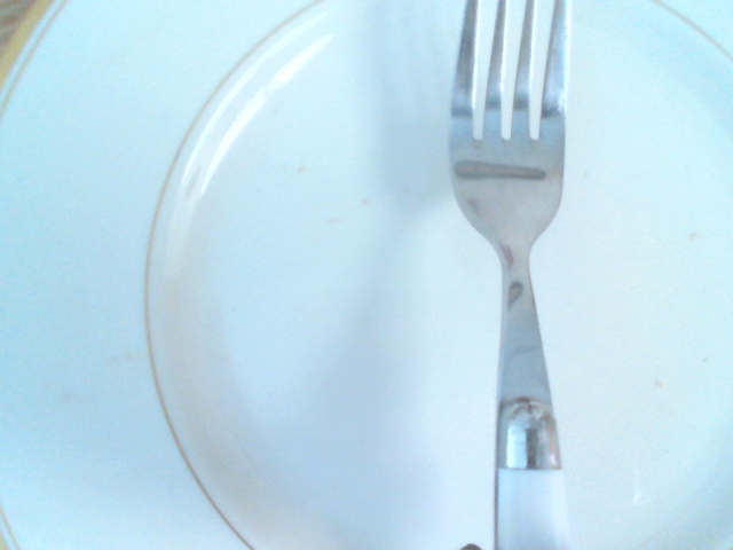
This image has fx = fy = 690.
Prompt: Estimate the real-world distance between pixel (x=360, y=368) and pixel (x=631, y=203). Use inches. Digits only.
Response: 3.3

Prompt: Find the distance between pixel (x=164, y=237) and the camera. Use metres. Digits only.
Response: 0.177

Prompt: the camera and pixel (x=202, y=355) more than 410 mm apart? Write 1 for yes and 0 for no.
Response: 0

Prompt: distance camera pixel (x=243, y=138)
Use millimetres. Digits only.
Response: 181

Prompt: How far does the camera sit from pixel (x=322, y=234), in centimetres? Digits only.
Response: 18.1

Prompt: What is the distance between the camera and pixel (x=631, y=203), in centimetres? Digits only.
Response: 18.7

